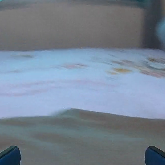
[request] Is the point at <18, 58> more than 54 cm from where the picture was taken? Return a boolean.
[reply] true
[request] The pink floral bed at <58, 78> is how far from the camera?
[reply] 68.1 cm
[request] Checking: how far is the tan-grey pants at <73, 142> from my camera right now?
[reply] 31.1 cm
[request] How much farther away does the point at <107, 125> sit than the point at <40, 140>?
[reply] 4.8 cm
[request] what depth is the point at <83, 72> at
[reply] 75.4 cm
